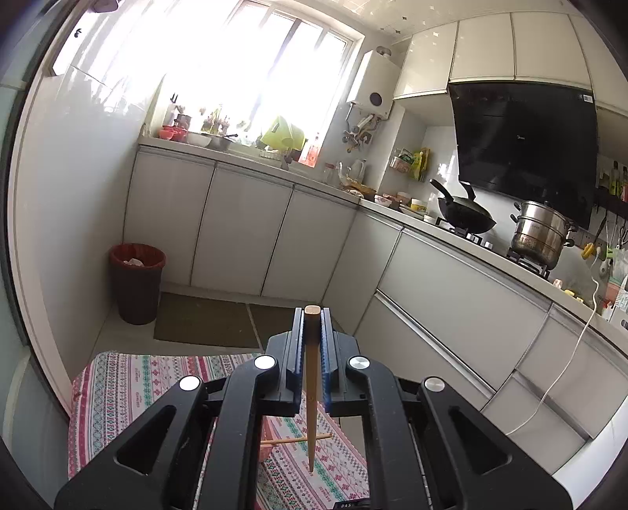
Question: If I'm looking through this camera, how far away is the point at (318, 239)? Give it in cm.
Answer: 134.0 centimeters

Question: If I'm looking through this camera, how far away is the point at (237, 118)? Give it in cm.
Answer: 144.3 centimeters

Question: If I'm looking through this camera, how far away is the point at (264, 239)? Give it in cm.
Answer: 121.6 centimeters

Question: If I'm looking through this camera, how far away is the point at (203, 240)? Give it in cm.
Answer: 109.2 centimeters

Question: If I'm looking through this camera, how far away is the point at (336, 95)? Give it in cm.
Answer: 157.8 centimeters

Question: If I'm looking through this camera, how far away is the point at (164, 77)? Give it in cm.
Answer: 69.8 centimeters

